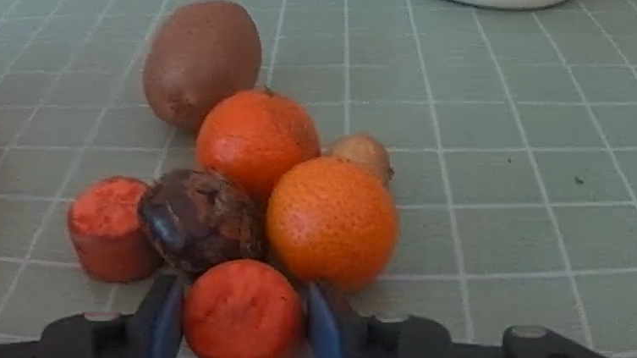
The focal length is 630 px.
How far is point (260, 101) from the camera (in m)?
0.202
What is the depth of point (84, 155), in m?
0.252
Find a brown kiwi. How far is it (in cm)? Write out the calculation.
Location: (206, 49)
Endpoints: (147, 101), (251, 19)
Size in pixels = sqrt((251 - 147)**2 + (101 - 19)**2) = 132 px
Physical size ~ 5.3 cm
Distance from the camera = focal length * physical size / size in pixels = 630 * 5.3 / 132 = 25.3 cm
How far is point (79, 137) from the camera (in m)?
0.263
